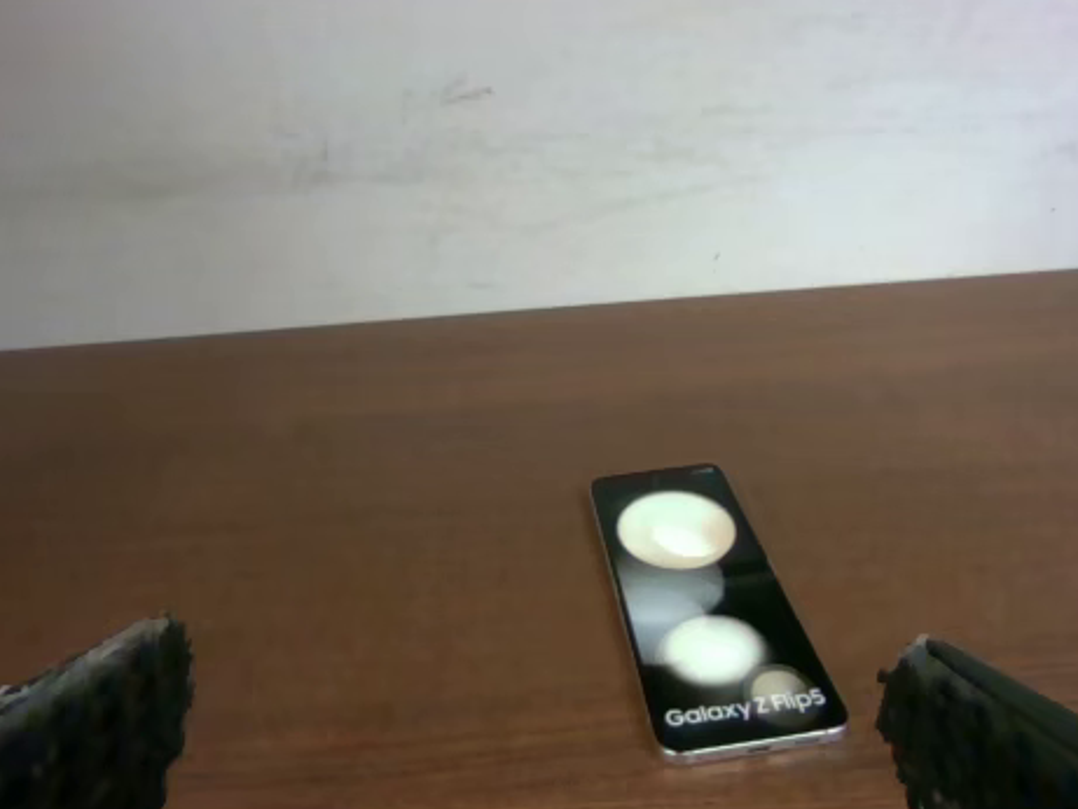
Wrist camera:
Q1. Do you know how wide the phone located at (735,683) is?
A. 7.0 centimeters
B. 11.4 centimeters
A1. A

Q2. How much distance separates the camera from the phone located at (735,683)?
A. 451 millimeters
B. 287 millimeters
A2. B

